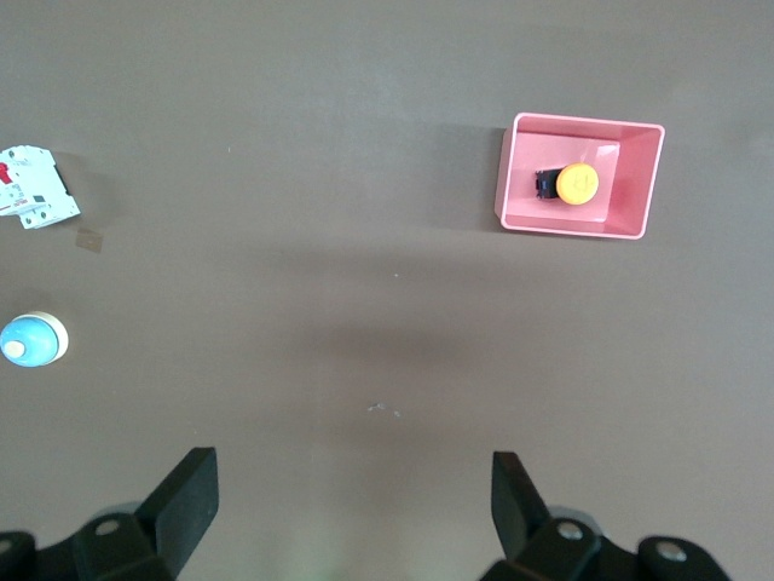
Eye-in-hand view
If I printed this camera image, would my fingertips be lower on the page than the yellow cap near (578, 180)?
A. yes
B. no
A
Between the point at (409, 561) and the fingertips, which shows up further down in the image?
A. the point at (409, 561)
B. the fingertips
A
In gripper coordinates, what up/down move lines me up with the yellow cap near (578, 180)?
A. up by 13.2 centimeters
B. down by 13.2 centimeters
A
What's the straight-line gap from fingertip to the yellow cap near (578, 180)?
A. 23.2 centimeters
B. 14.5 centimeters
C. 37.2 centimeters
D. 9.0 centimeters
C
